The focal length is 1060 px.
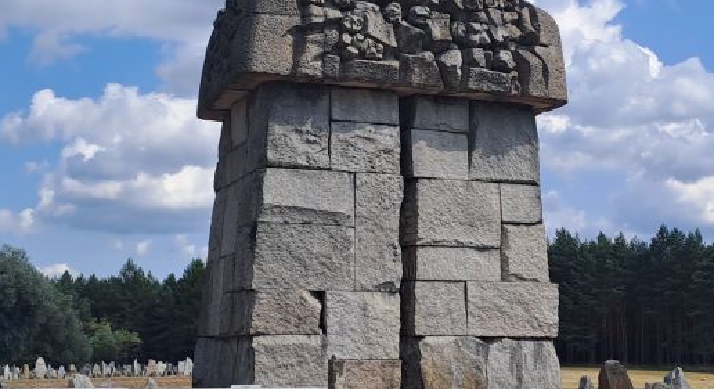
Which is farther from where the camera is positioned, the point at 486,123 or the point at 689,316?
the point at 689,316

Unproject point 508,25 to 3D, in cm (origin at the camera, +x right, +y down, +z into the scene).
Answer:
(180, -200, 1263)

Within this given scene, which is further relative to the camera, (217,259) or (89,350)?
(89,350)

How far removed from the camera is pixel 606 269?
6152 centimetres

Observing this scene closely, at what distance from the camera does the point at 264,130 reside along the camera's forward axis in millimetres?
11469

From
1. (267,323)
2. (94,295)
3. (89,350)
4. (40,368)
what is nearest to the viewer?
(267,323)

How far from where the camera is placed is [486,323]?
12.0m

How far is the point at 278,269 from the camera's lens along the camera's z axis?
440 inches

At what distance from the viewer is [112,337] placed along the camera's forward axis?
205 feet

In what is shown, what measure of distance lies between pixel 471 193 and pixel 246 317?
3.04 metres

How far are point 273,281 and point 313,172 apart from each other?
4.26ft

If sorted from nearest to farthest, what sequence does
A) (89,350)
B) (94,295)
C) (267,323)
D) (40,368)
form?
1. (267,323)
2. (40,368)
3. (89,350)
4. (94,295)

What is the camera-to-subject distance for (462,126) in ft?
40.9

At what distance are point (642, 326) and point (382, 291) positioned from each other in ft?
173

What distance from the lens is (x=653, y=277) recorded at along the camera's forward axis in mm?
60168

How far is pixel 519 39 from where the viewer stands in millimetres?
12648

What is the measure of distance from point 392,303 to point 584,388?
7395mm

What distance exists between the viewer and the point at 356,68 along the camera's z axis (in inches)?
460

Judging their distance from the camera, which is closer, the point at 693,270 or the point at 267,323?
the point at 267,323

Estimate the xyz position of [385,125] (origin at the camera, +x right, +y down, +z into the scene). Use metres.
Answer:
(0.32, -0.78, 12.03)

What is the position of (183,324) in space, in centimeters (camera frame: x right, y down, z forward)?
(-1040, 779, 6300)

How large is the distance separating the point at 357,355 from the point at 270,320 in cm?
105

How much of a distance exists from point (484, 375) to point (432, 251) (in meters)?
1.52
